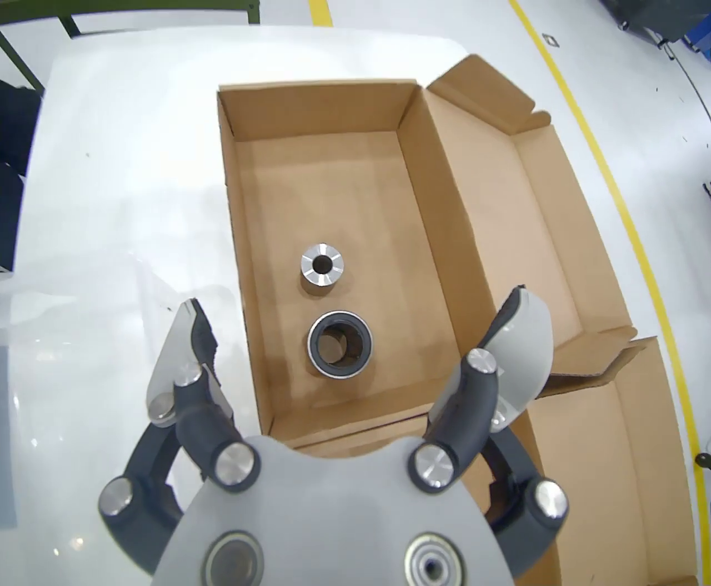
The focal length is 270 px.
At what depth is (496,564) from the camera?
4.3 centimetres

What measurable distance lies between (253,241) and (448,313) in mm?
223

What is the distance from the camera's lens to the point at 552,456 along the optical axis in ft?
0.681

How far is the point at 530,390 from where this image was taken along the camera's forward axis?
8.0 cm

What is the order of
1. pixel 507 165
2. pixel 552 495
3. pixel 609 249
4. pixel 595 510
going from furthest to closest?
pixel 609 249 → pixel 507 165 → pixel 595 510 → pixel 552 495

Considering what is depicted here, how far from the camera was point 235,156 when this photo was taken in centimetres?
28.1

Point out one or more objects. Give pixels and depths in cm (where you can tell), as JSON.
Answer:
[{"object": "dark-banded ring", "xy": [339, 344]}, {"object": "smaller silver bushing", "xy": [321, 268], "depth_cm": 24.3}]

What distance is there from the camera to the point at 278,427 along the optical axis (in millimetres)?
212

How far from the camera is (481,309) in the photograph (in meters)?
0.243

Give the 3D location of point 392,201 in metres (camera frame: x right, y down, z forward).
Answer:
(0.054, -0.096, 0.312)

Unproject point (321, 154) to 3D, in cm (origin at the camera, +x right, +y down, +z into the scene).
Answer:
(-2.9, -15.2, 31.2)

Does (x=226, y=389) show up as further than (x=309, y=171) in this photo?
No

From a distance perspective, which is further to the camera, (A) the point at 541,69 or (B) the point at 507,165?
(A) the point at 541,69

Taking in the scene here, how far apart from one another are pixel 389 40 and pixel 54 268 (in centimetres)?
51.8

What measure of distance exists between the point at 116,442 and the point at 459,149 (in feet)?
1.426

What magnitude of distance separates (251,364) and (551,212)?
0.421 meters

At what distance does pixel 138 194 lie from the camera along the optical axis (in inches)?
10.88

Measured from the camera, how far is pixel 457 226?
258mm
